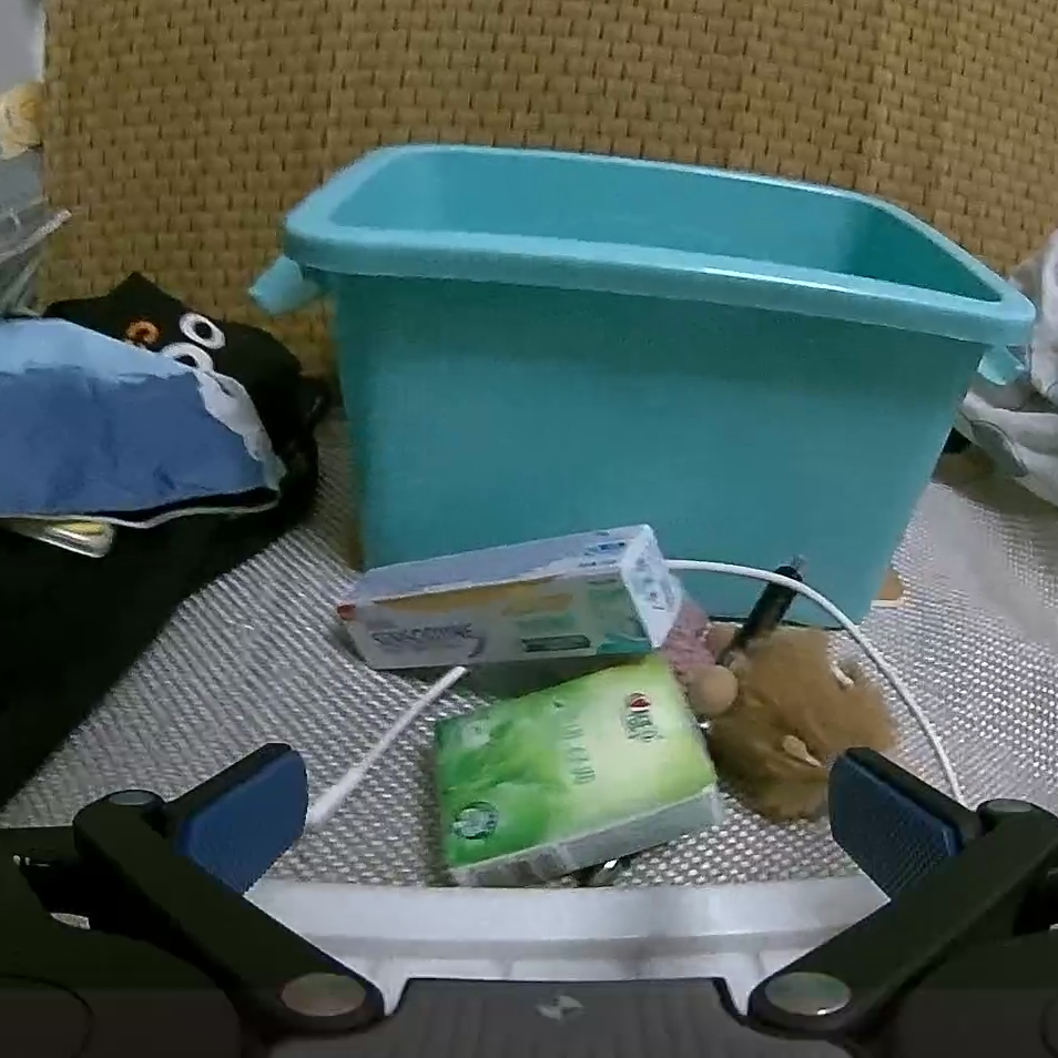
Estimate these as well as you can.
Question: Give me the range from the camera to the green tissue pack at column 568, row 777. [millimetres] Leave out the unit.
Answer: 214

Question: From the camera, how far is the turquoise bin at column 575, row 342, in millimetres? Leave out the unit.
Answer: 256

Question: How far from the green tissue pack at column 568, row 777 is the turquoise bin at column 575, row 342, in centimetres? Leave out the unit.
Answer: 13.2

